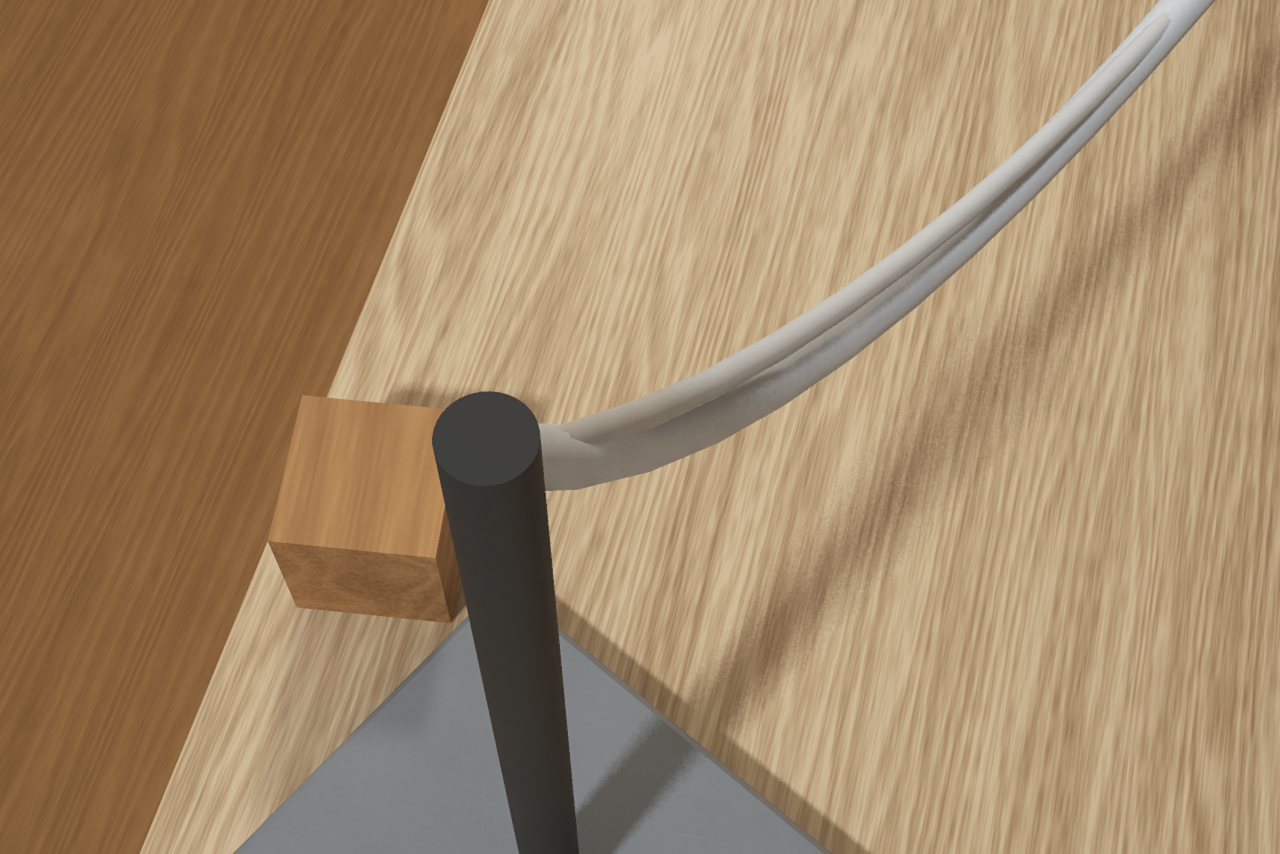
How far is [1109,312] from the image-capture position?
490mm

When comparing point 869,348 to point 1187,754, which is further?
point 869,348

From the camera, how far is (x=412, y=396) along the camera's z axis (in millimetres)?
474

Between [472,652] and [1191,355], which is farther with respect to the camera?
[1191,355]

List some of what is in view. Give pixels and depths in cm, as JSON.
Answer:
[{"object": "cube", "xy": [365, 512], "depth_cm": 41.1}]

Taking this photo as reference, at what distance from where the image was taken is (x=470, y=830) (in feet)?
1.309

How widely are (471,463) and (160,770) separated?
112.7 centimetres

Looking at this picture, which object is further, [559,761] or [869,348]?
[869,348]

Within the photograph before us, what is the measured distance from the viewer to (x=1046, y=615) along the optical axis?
1.454 feet

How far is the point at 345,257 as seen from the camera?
147.3cm

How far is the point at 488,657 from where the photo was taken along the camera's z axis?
25.3 cm

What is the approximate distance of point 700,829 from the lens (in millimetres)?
400

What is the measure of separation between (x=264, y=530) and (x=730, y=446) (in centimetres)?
93.9

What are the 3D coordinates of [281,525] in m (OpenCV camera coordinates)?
(-0.087, 0.024, 0.409)

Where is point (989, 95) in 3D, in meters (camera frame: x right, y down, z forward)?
(0.110, -0.105, 0.529)

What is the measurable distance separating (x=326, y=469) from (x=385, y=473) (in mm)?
15

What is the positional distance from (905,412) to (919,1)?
0.155 m

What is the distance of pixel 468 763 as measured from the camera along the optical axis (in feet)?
1.335
